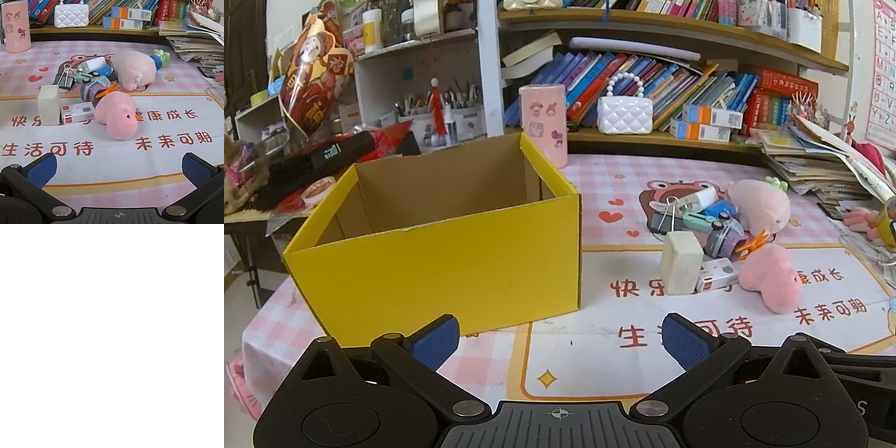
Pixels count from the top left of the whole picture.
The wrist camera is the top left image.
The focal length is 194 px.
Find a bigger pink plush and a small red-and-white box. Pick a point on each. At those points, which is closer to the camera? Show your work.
Bigger pink plush: at (134, 69), depth ~ 35.7 cm
Small red-and-white box: at (77, 112), depth ~ 30.0 cm
Comparison: 30.0 < 35.7
Closer: small red-and-white box
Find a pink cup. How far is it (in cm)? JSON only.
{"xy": [16, 26], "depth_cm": 46.7}
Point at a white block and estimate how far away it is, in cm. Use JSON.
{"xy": [49, 105], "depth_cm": 26.6}
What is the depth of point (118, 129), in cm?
26.6
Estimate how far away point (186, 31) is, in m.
0.499
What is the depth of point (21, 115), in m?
0.297
